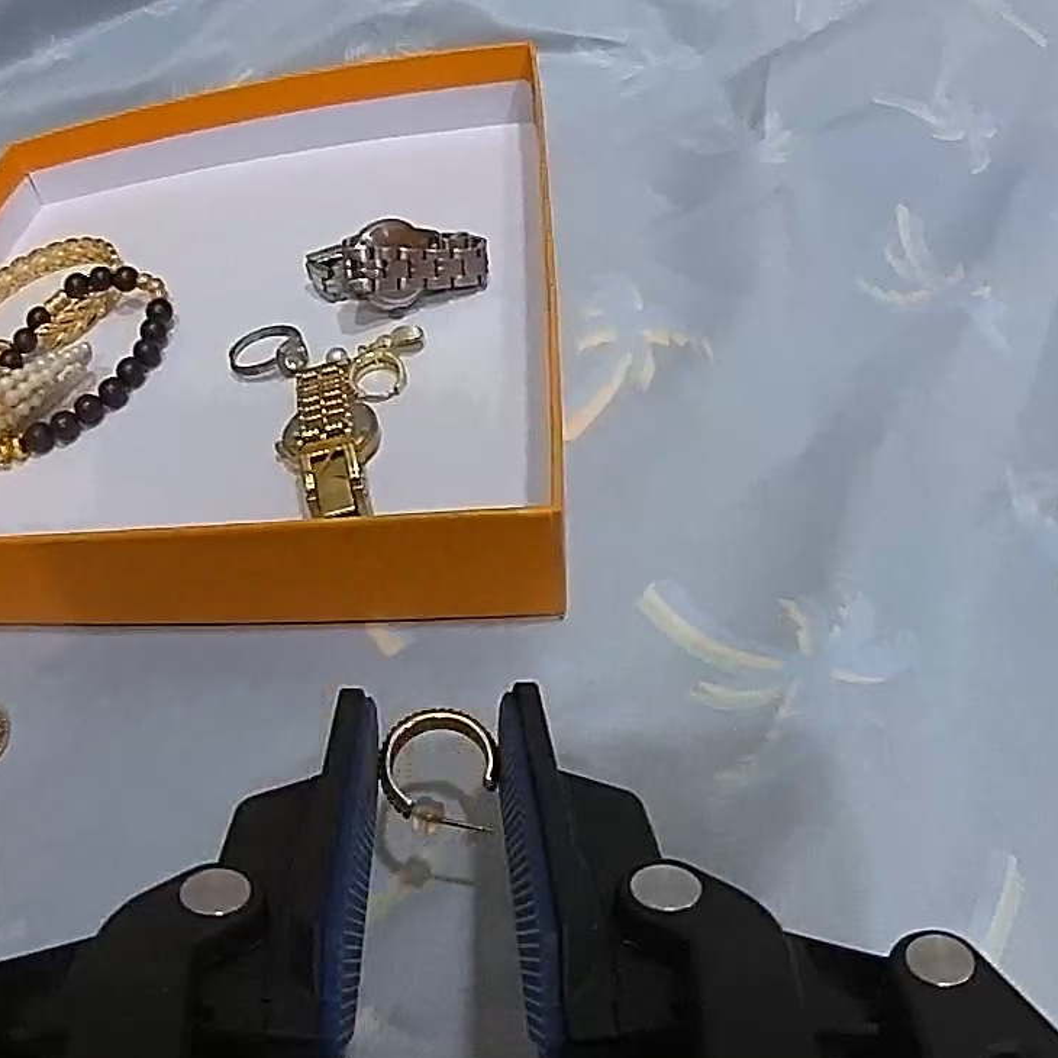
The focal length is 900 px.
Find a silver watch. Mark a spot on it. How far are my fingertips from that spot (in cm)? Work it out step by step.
Where the fingertips would meet: at (448, 748), depth ≈ 12.9 cm
Silver watch: at (390, 260), depth ≈ 22.4 cm
Forward = object depth - fingertip depth = 22.4 - 12.9 = 9.5 cm
Right of the fingertips ≈ -1.4 cm
Down from the fingertips ≈ -9.8 cm
Total distance = √(forward² + right² + down²) = √(9.5² + (-1.4)² + (-9.8)²) = 13.7 cm
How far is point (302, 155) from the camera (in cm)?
30.5
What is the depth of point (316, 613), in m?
0.17
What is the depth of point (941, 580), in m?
0.15
